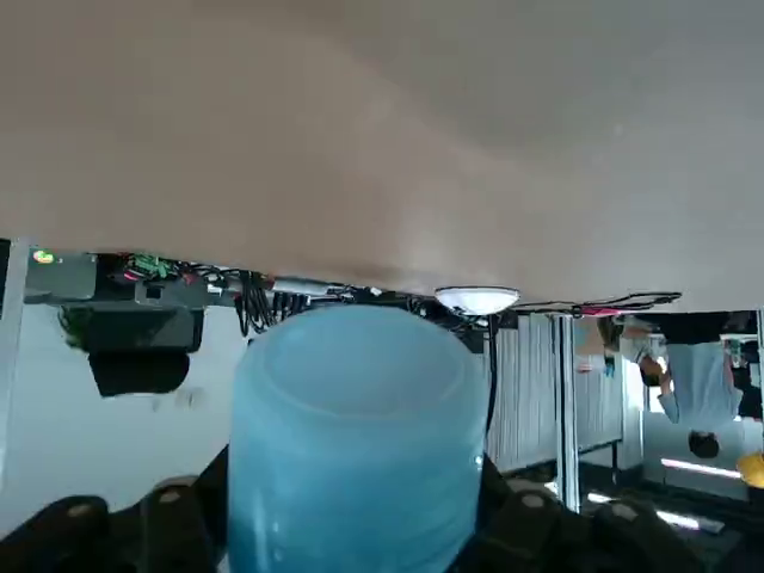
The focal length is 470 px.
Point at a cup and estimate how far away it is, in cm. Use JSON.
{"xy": [357, 442], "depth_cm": 9.1}
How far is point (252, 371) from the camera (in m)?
0.101
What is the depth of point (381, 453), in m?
0.091
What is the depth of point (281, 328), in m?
0.112
